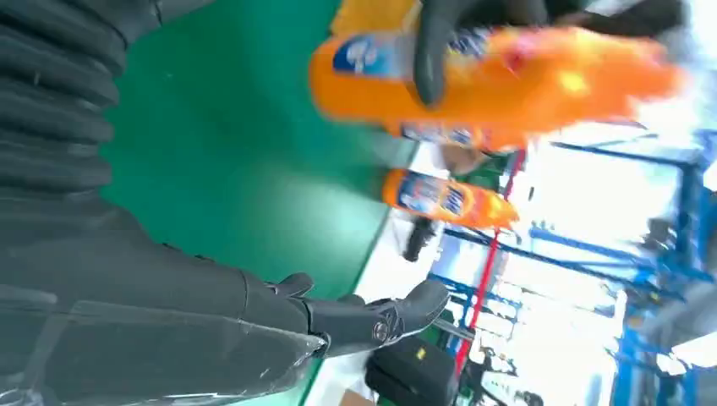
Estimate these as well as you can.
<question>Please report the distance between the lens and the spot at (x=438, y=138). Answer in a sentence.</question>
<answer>The camera's distance to the spot at (x=438, y=138) comes out to 24.7 inches.</answer>
